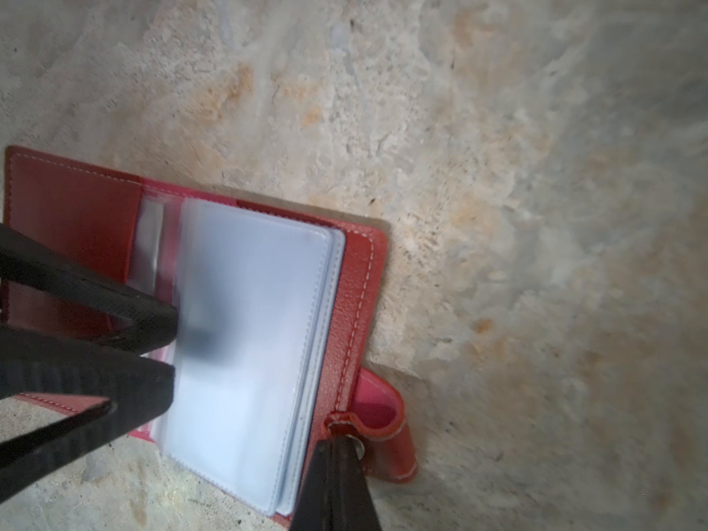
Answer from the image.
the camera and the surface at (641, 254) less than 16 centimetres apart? yep
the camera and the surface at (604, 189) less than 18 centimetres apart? yep
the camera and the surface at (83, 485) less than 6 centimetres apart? nope
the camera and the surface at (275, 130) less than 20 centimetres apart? yep
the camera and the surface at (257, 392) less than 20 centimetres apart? yep
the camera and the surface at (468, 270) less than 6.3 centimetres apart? nope
